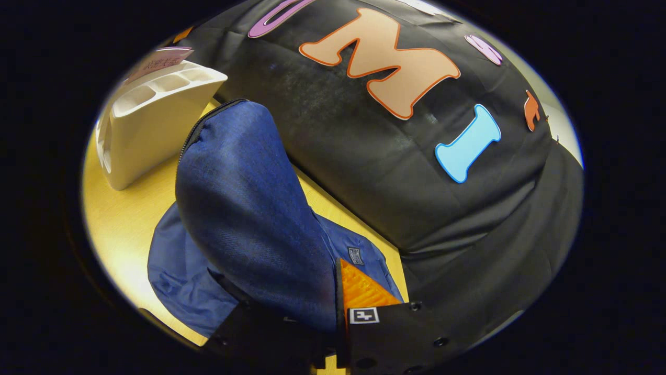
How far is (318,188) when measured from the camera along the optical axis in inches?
20.84

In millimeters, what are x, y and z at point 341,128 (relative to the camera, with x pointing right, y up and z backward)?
(22, 180, -421)

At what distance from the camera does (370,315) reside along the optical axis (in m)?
0.06

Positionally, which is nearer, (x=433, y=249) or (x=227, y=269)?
(x=227, y=269)

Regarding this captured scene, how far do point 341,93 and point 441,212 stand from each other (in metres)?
0.54

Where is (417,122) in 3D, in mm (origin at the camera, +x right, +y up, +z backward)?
(229, 201, -382)

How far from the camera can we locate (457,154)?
0.40m

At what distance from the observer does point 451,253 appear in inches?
21.78

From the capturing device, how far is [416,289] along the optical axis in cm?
62.0

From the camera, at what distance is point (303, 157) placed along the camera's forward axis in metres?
0.48

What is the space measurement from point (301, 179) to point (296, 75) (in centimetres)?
34.7

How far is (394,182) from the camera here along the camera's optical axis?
47.8cm

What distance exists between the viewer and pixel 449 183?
0.45 m

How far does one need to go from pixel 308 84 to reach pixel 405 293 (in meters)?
0.74

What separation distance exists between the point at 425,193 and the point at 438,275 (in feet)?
1.67

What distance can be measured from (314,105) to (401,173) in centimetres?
32.5

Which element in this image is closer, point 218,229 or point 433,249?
point 218,229

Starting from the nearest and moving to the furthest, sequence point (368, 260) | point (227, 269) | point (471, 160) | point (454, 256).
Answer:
point (227, 269) → point (368, 260) → point (471, 160) → point (454, 256)

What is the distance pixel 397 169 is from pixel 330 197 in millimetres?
234

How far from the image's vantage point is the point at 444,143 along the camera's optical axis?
1.299ft

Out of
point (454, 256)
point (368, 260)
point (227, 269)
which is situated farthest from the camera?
point (454, 256)

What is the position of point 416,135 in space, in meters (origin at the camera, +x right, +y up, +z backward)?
(0.228, 0.163, -0.402)

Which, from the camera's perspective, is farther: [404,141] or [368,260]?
[404,141]
